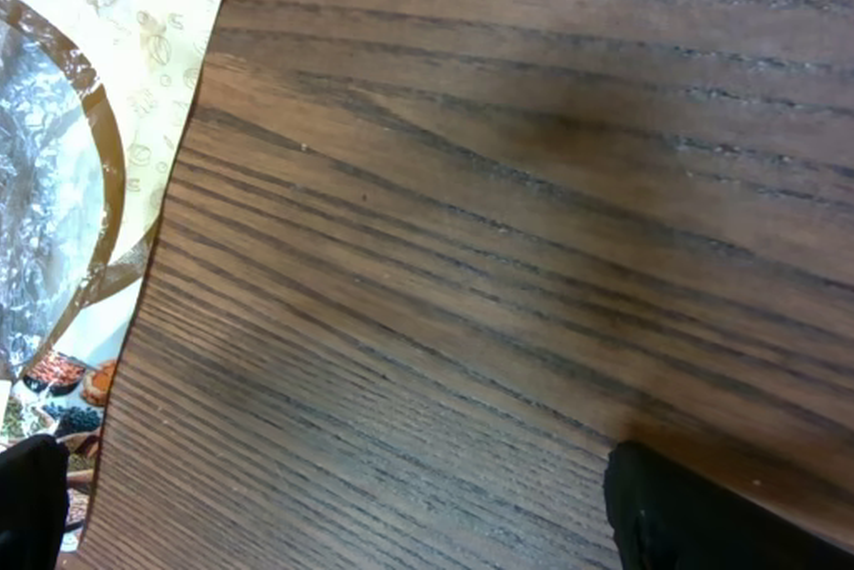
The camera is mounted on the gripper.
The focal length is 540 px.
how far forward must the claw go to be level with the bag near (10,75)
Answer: 5.3 centimeters
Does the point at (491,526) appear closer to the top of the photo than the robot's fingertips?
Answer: no
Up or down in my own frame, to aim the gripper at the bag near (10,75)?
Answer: up
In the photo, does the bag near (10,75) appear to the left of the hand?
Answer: yes
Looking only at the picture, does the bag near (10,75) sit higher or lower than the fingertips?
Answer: higher
